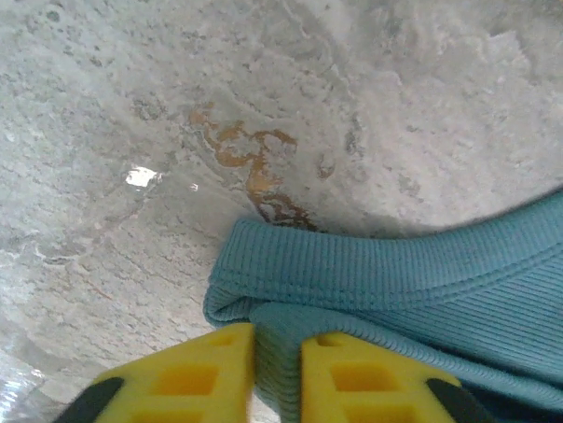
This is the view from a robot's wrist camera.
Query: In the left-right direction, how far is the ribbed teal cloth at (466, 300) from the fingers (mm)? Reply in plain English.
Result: The left/right gap between the gripper fingers and the ribbed teal cloth at (466, 300) measures 55 mm to the right.
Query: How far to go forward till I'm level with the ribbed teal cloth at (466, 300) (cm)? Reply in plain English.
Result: The gripper's remaining advance to be level with the ribbed teal cloth at (466, 300) is 1.5 cm.
